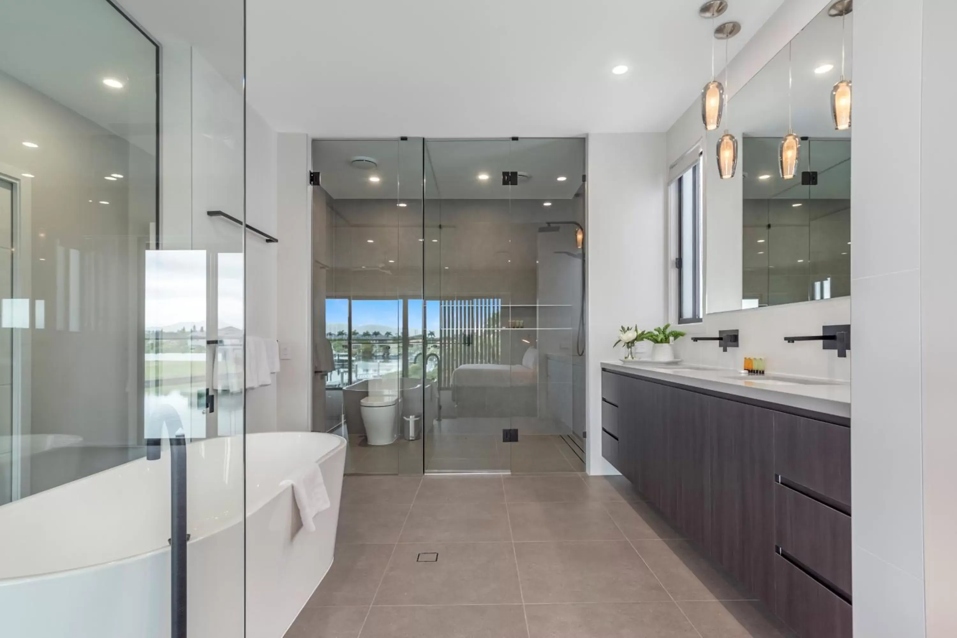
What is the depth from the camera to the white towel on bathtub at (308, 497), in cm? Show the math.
Edge pixels: (286, 476), (315, 529)
Real span parallel to the image plane ≈ 24.1 cm
Span in the image = √((315 - 286)² + (529 - 476)²) = 60 px
Focal length ≈ 440 px
Distance from the camera = focal length · real span / span in the image = 440 · 24.1 / 60 = 176.7 cm
